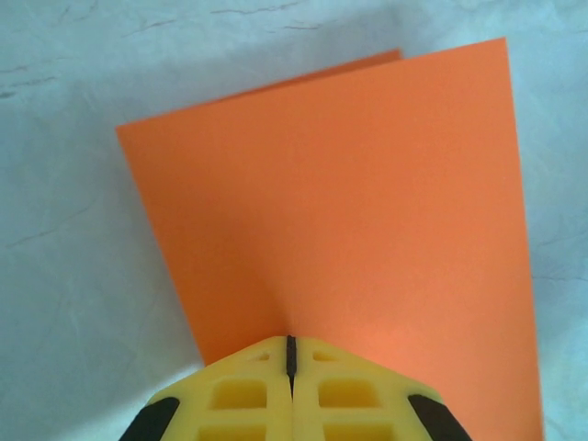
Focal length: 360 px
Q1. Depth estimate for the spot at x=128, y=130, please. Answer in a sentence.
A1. The camera sees the spot at x=128, y=130 at a depth of 0.074 meters.

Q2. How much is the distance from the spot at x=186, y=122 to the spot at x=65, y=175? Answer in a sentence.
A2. The distance separating the spot at x=186, y=122 and the spot at x=65, y=175 is roughly 0.028 meters.

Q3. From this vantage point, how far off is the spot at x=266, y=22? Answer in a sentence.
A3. From the viewpoint of this photo, the spot at x=266, y=22 is 0.090 meters away.

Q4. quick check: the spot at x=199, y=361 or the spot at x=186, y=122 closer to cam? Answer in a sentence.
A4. In the depth comparison of the spot at x=199, y=361 and the spot at x=186, y=122, the closer one is the spot at x=186, y=122.

